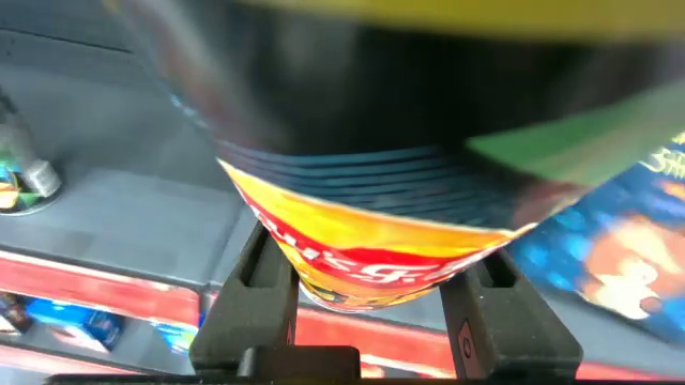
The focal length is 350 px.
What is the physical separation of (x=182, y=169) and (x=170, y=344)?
394mm

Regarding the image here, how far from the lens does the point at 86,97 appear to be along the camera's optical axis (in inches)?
18.67

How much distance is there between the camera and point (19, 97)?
454 millimetres

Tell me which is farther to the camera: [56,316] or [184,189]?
[56,316]

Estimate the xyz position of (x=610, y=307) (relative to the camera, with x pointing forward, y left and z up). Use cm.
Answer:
(32.1, -24.9, -10.7)

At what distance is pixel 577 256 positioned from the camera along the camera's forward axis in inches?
12.26

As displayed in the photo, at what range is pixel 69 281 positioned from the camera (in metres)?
0.331

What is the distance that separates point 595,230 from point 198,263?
1.194ft

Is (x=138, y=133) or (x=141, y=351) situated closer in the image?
(x=138, y=133)

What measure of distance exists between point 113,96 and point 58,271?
263mm

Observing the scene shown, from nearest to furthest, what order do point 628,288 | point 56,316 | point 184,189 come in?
point 628,288 → point 184,189 → point 56,316

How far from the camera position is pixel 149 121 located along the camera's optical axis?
1.521 feet

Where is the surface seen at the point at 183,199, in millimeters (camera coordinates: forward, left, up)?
(393, 177, -9)

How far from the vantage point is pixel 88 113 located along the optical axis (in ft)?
1.503

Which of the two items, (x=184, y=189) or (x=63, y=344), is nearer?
(x=184, y=189)

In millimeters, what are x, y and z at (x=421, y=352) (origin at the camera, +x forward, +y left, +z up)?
(323, -74, -149)

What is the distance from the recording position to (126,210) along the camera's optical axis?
0.373 meters

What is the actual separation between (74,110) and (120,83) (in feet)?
0.226

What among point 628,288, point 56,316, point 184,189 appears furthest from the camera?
point 56,316

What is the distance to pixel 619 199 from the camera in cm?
28.7

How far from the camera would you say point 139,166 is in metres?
0.417

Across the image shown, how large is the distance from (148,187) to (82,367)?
0.455 m
